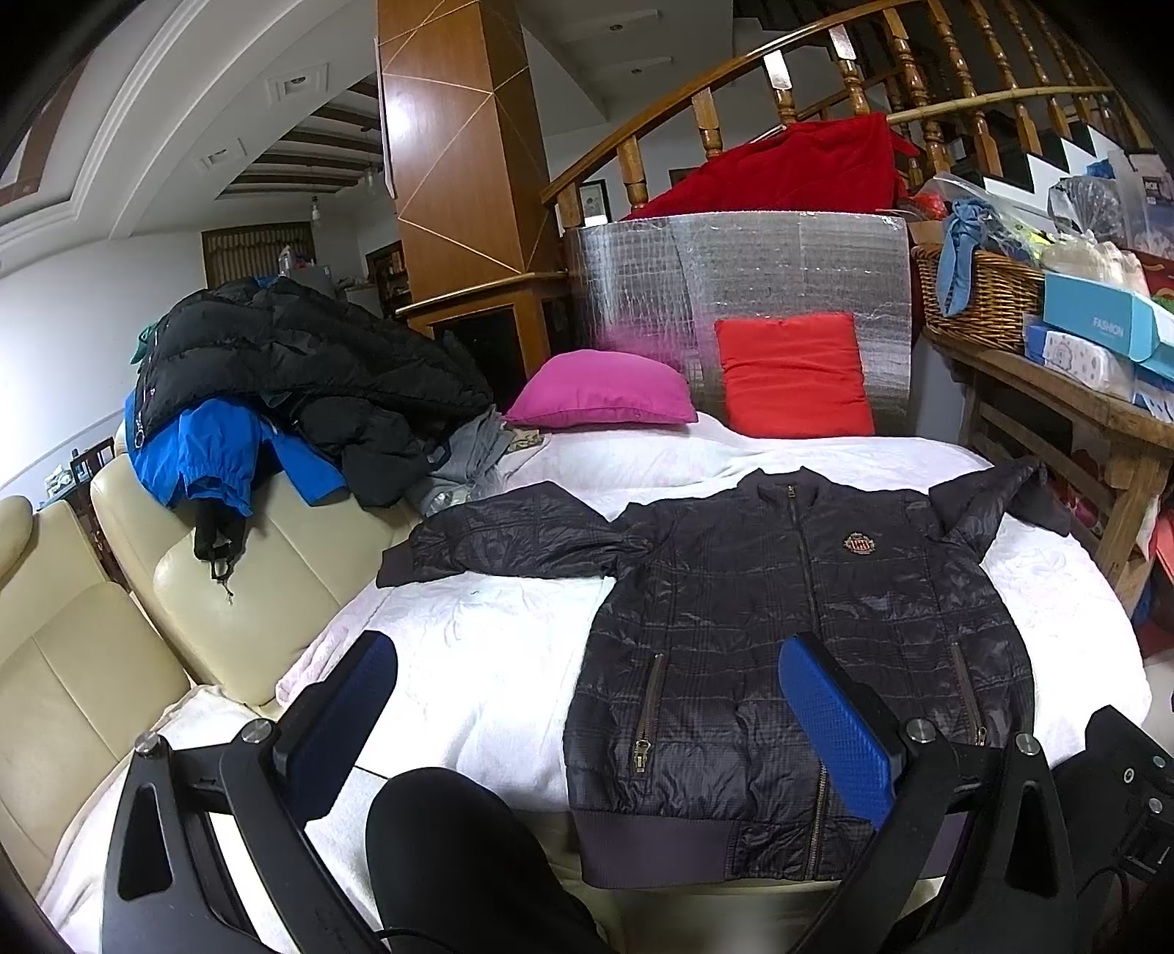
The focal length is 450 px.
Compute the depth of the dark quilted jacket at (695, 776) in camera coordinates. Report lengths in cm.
32.7cm
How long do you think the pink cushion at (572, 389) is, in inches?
14.4in
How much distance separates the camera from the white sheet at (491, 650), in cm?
53.0cm
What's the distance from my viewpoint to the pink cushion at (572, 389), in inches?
36.4in
